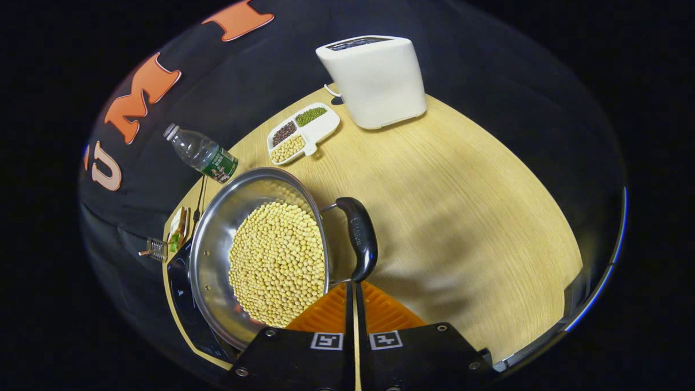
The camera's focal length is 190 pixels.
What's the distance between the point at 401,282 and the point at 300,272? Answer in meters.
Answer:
Around 0.115 m, point to point.
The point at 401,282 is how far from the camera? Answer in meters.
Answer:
Estimated at 0.162 m.
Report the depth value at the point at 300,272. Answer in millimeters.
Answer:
It's roughly 193 mm from the lens.
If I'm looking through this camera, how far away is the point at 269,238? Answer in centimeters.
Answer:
The camera is 23.7 cm from the point at 269,238.
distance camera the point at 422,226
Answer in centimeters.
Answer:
18.3 cm from the camera.
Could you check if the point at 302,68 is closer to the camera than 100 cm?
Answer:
yes
